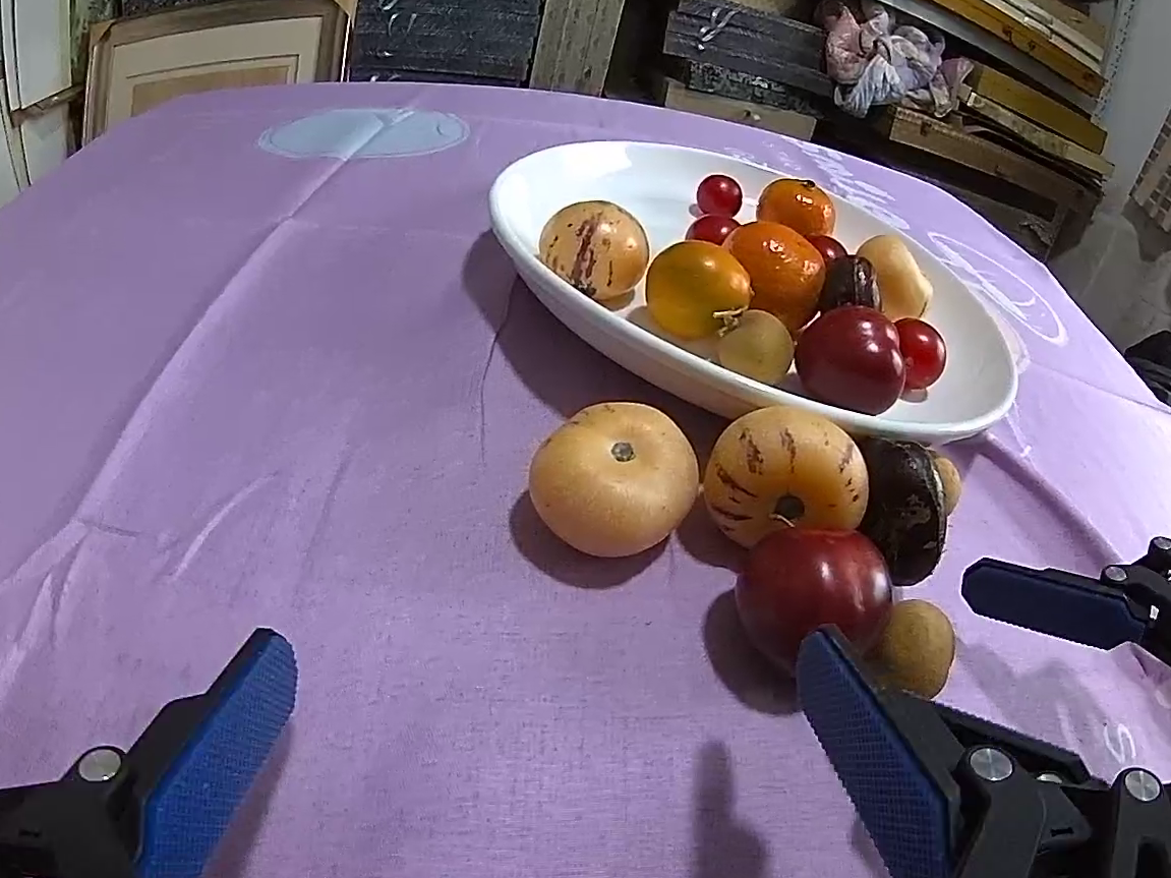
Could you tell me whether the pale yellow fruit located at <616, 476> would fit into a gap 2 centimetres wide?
Nope
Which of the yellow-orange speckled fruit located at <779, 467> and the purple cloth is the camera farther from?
The purple cloth
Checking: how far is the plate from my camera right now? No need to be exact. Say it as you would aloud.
Thirty-four centimetres
